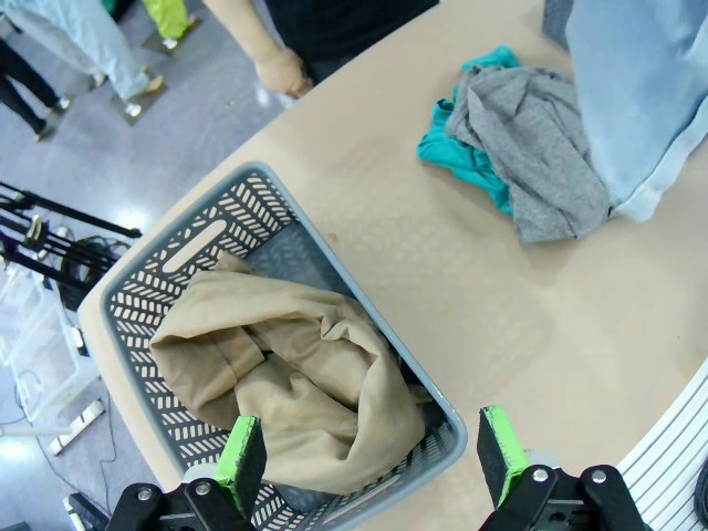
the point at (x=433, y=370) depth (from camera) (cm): 39.3
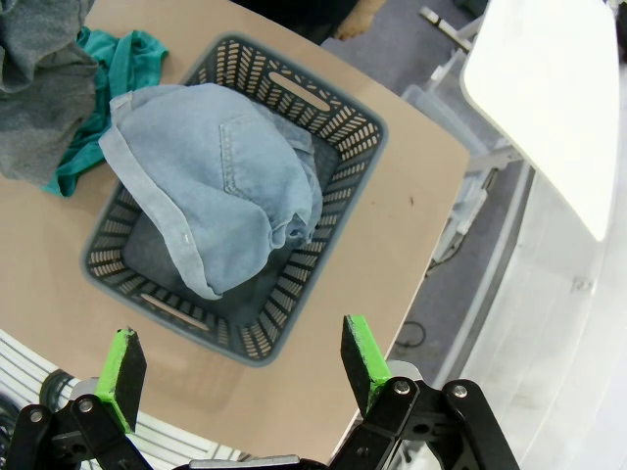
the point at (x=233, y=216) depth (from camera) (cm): 30.1
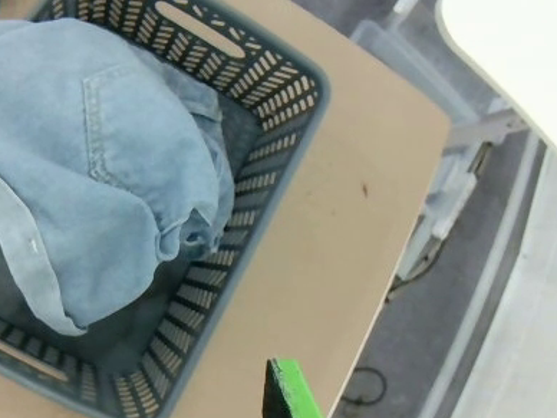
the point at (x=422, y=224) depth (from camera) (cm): 160.8
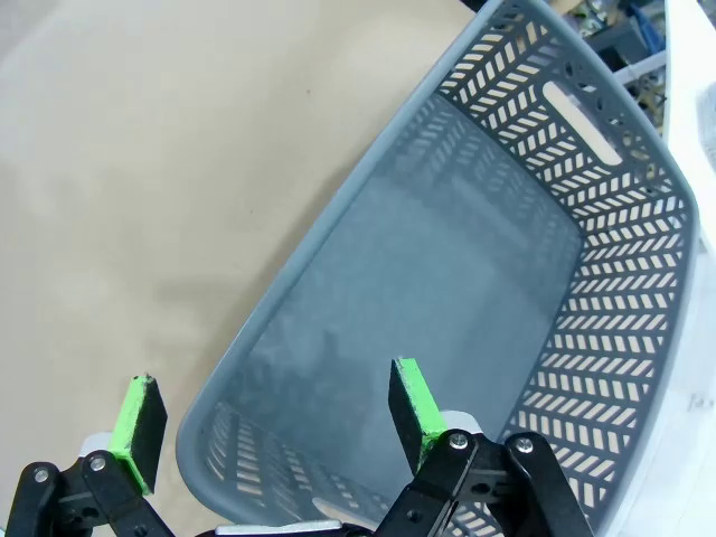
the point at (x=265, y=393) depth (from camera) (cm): 22.9
